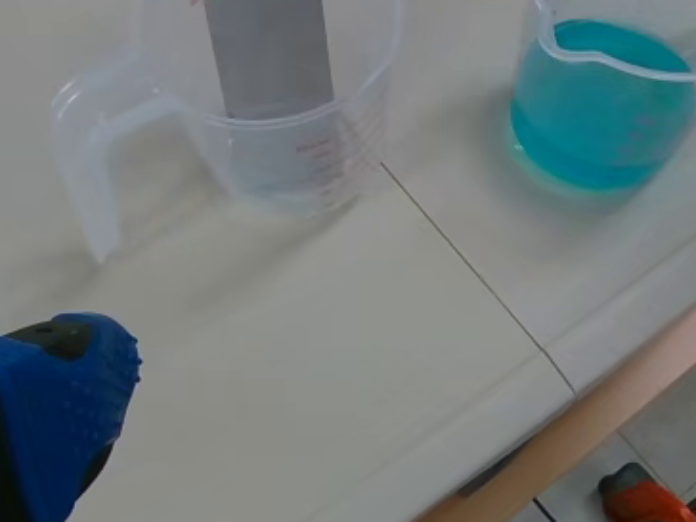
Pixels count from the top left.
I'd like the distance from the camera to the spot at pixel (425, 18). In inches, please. 14.9 in
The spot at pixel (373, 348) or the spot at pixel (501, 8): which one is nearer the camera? The spot at pixel (373, 348)
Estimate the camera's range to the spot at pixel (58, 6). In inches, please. 15.1 in
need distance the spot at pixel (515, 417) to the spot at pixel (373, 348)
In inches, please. 2.4 in
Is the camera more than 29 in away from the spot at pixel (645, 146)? No
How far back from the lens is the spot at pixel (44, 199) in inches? 13.1 in
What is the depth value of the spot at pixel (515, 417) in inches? 11.4 in
